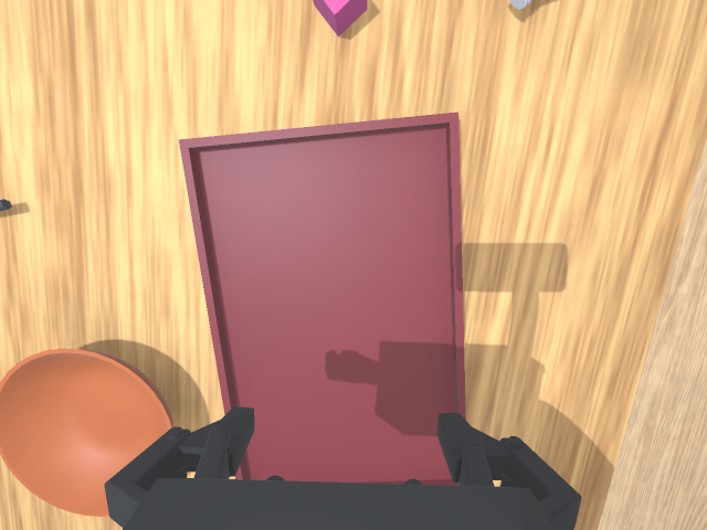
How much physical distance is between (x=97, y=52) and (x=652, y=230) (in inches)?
15.25

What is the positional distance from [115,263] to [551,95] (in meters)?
0.321

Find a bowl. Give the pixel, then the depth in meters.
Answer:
[76, 424], 0.257 meters

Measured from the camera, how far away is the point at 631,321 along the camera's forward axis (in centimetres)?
22.7

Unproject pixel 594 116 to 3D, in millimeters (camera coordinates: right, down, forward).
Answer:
(154, -95, 204)

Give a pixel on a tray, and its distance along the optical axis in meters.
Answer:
(335, 293), 0.229 meters

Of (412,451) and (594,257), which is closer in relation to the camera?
(594,257)

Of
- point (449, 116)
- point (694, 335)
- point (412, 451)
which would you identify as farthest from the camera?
point (694, 335)

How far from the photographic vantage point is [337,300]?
230mm

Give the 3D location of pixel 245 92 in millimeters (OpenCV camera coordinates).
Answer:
(-71, -114, 211)

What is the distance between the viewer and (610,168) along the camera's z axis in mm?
209

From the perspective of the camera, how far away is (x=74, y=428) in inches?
10.09

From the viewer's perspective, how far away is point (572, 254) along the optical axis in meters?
0.220

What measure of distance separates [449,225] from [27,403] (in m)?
0.335

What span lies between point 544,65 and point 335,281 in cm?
19.2

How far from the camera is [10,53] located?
0.699 ft

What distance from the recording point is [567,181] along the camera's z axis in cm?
21.2

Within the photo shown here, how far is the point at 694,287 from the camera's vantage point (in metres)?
0.934
